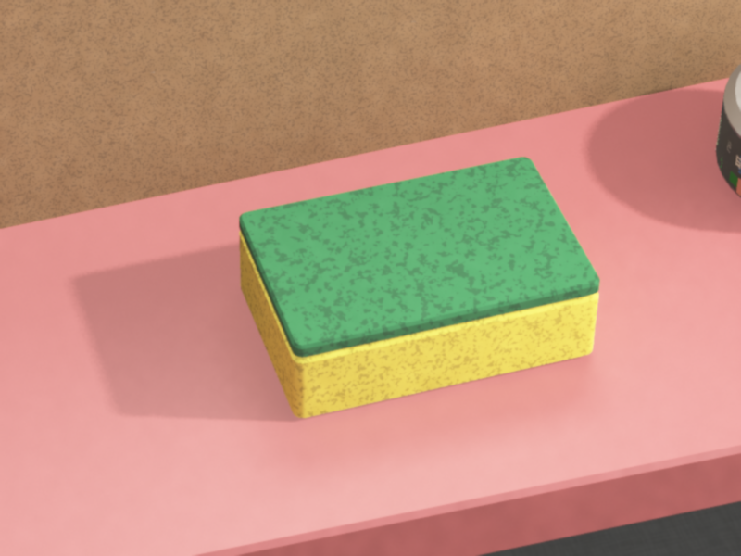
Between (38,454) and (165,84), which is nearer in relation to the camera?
(38,454)

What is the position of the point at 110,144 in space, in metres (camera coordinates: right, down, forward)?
(-0.098, -0.051, 0.916)

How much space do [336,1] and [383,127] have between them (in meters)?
0.07

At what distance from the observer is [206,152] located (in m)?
0.93

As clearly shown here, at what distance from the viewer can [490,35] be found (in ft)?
3.09

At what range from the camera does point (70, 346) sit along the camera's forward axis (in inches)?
34.64

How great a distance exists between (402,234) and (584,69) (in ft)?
0.46

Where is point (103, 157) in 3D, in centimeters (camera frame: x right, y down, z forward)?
(-10.1, -4.6, 91.9)

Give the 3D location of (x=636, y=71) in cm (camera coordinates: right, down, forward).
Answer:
(10.8, -8.3, 98.2)

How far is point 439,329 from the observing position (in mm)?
846

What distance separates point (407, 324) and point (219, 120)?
0.14m

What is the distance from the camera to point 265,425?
2.797ft

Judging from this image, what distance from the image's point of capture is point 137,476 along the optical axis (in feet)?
2.74

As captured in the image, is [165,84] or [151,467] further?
[165,84]

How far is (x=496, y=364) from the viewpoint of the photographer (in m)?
0.87

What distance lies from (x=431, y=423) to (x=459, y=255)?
0.06 m

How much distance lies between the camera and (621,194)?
3.106 feet

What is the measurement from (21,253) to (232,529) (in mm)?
161

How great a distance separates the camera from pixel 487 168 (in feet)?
2.95

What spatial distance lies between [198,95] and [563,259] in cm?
15.6
